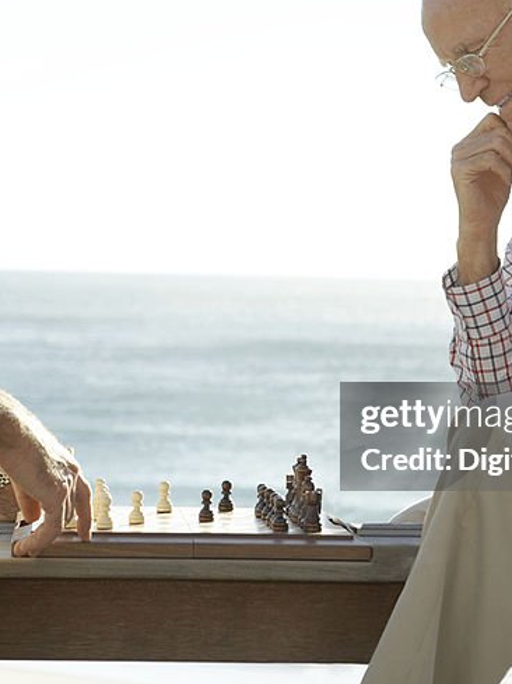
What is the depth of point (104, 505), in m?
2.494
